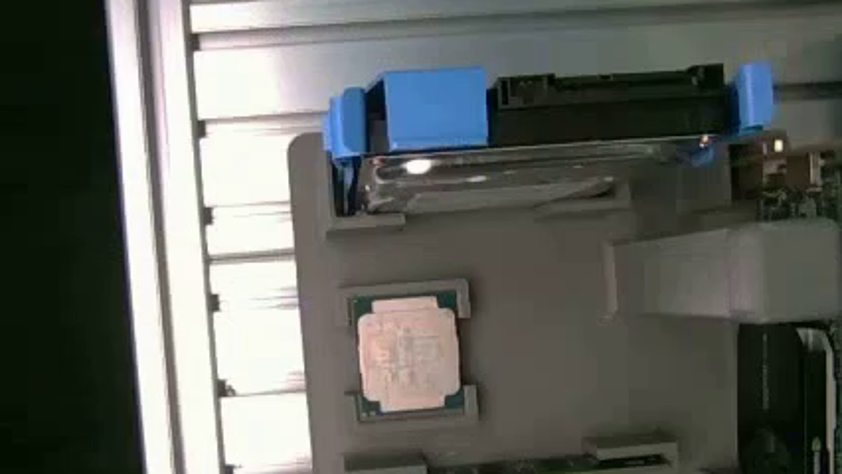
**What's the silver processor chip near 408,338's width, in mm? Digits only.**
40

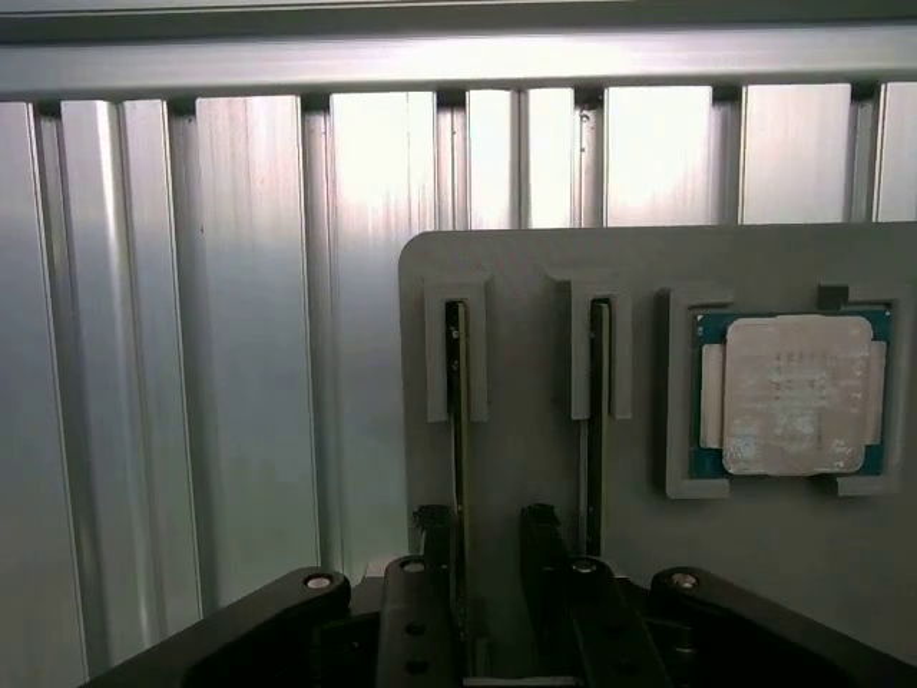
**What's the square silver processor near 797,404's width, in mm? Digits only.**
38

